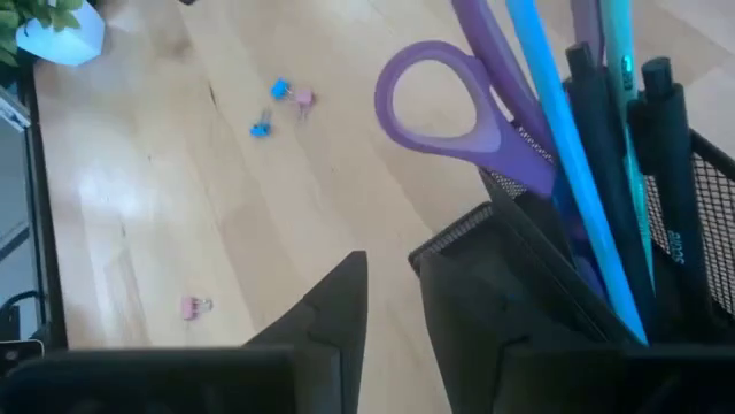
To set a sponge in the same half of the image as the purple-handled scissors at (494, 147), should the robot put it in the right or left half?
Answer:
right
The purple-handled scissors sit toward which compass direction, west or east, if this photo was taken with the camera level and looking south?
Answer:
west
